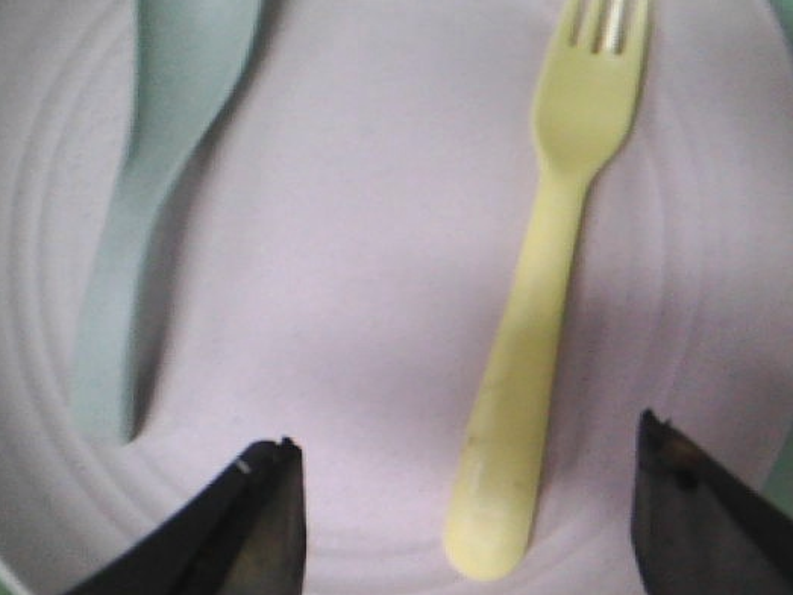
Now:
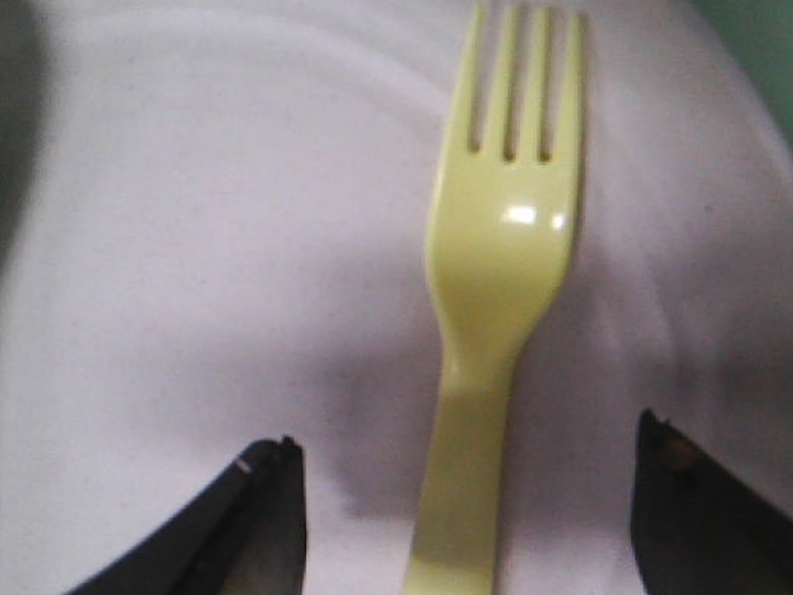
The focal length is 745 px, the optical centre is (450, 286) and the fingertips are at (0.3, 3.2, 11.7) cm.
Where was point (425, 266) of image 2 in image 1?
[530, 122]
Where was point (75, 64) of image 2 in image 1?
out of view
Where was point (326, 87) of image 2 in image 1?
[478, 3]
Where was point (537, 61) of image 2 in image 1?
out of view
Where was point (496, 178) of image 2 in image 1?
[585, 64]
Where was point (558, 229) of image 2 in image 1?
[624, 99]
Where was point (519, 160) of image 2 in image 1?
[601, 53]
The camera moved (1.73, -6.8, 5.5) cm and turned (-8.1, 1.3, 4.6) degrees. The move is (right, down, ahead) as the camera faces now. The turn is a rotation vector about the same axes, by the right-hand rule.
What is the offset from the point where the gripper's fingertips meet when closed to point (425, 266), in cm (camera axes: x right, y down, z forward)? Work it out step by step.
Match in image 1: (530, 122)
Lens distortion: small
With the camera's turn undone = (530, 122) rotated by (8.1, -1.3, -4.6) degrees = (498, 2)
Parallax in y = 2 - 266 = -264 px
Pixels from centre = 2 - 286 = -284 px
Depth = (focal length * move down - pixels from centre * move ahead) / parallax = (745 * (-6.8) - (-284) * 5.5) / (-264) = (-5066 - (-1562)) / (-264) = -3504 / (-264) = 13.3 cm
Right of the camera = (x - centre x) * depth / focal length = (425 - 450) * 13.3 / 745 = -0.4 cm
Down from the camera = (y - centre y) * depth / focal length = (266 - 286) * 13.3 / 745 = -0.4 cm
Offset = (right, down, depth) - fingertips = (-0.4, -0.4, 13.3) - (0.3, 3.2, 11.7) = (-0.7, -3.6, 1.6) cm
Between the fingers? no
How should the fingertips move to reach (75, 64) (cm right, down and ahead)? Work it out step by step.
Match in image 1: out of view, so can't triangulate
Estimated depth ≈ 13.5 cm
Right of the camera = (x - centre x) * depth / focal length = (75 - 450) * 13.5 / 745 = -6.8 cm
Down from the camera = (y - centre y) * depth / focal length = (64 - 286) * 13.5 / 745 = -4.0 cm
Offset = (right, down, depth) - fingertips = (-6.8, -4.0, 13.5) - (0.3, 3.2, 11.7) = (-7.1, -7.2, 1.8) cm
Between the fingers? no
